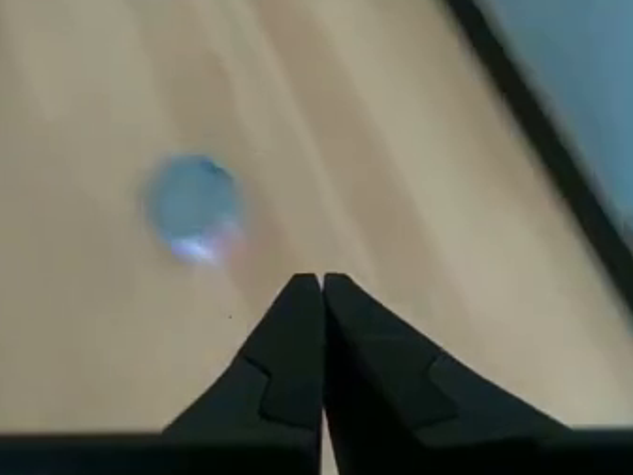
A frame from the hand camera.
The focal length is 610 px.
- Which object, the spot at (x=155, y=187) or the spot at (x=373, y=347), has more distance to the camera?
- the spot at (x=155, y=187)
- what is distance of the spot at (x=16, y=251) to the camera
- 42 cm
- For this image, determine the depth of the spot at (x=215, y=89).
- 46 cm
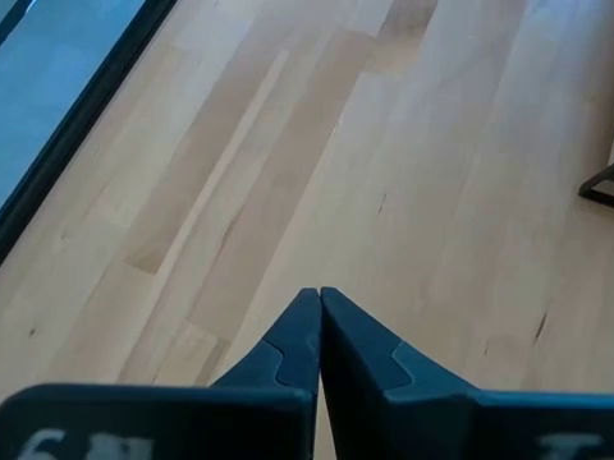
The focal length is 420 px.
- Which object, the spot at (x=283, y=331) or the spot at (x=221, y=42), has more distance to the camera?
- the spot at (x=221, y=42)
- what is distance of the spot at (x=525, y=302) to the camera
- 38 cm
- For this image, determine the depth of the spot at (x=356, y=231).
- 40 cm
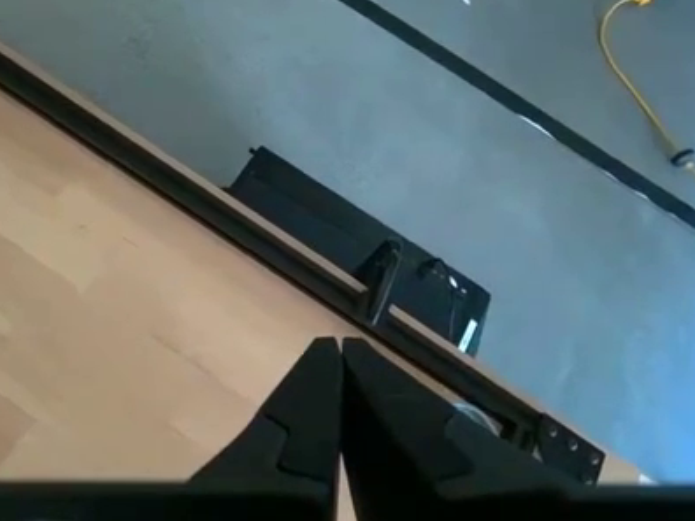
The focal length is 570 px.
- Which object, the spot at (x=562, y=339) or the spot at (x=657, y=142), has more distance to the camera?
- the spot at (x=657, y=142)
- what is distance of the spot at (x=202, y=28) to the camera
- 158 cm
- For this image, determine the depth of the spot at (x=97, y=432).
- 38 cm
